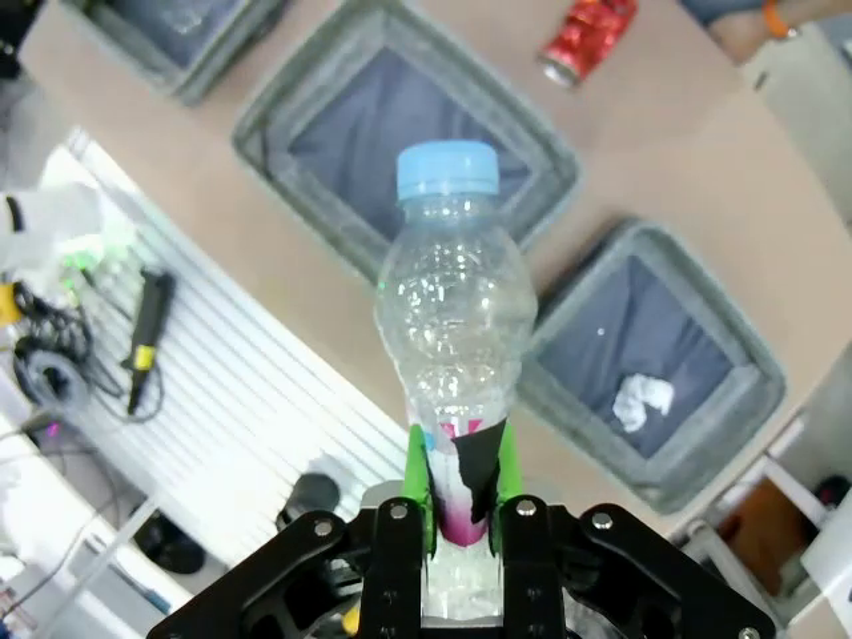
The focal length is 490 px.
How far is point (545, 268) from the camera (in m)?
0.51
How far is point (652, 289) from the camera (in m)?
0.51
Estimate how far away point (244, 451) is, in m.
0.70
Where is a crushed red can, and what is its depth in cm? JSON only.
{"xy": [595, 25], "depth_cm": 41.3}
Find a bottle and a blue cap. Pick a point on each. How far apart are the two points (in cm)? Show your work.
Bottle: pixel (457, 305), depth ≈ 13.1 cm
Blue cap: pixel (450, 167), depth ≈ 13.4 cm
Difference across the image ≈ 4.0 cm
Depth difference = 13.4 - 13.1 = 0.3 cm
Straight-line distance = √(difference across the image² + depth difference²) = √(4.0² + 0.3²) = 4.0 cm
